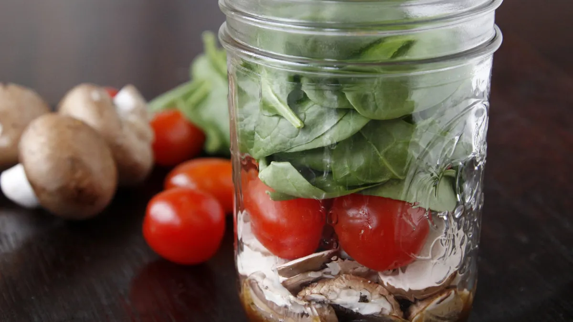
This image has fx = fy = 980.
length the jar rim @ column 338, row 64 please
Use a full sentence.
The estimated length of the jar rim @ column 338, row 64 is 7.8 cm.
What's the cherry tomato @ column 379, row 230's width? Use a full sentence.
In reality, the cherry tomato @ column 379, row 230 is 2.8 cm wide.
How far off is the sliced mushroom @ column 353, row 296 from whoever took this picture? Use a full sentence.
From the lens, the sliced mushroom @ column 353, row 296 is about 28.5 cm away.
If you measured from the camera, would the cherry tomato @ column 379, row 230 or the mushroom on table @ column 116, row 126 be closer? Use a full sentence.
Checking the cherry tomato @ column 379, row 230 against the mushroom on table @ column 116, row 126, the one with less depth is the cherry tomato.
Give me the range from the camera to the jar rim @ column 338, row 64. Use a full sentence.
Measured from the camera, the jar rim @ column 338, row 64 is 26.8 cm away.
